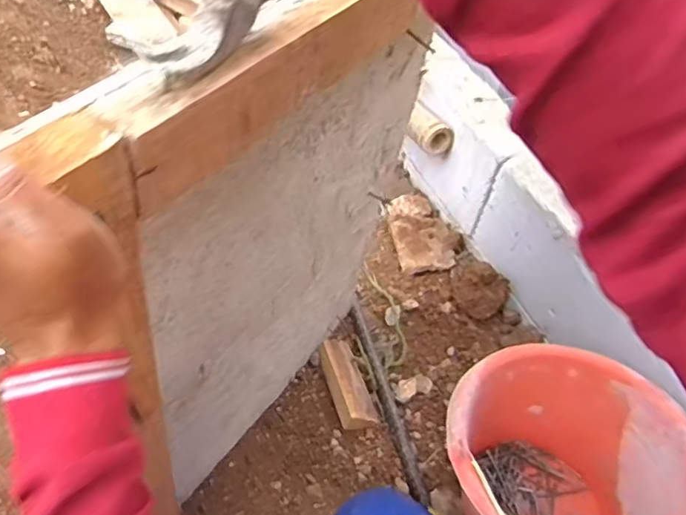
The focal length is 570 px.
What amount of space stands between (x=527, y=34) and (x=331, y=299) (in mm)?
701

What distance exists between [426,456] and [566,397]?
0.733 ft

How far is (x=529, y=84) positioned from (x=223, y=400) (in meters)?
0.563

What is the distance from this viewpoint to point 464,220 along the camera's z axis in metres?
1.231

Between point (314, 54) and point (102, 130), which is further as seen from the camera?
point (314, 54)

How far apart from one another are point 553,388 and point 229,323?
1.689 ft

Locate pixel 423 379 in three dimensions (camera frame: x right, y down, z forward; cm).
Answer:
(13.0, 21.0, 101.1)

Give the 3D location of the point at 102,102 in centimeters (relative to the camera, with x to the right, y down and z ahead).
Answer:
(-12.7, -8.2, 28.5)

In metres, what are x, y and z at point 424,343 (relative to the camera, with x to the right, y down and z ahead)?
(0.140, 0.158, 1.084)

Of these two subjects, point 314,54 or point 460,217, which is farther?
point 460,217

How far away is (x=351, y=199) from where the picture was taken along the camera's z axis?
75.1cm

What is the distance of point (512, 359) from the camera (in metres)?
0.864

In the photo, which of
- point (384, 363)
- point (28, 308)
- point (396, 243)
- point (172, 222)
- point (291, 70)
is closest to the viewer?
point (28, 308)

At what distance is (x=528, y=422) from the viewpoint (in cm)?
90.8

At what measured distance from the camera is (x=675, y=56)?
23.9 centimetres

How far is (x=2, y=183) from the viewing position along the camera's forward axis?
8.62 inches

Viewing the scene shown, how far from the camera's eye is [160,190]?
317 mm

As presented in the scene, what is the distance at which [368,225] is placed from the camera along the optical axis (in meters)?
0.898

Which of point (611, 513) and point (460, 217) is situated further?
point (460, 217)

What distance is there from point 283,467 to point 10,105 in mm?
911

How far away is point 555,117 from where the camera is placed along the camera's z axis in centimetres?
27.7

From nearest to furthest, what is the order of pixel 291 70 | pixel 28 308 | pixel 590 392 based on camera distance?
pixel 28 308 → pixel 291 70 → pixel 590 392

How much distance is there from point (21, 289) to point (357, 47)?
0.314 metres
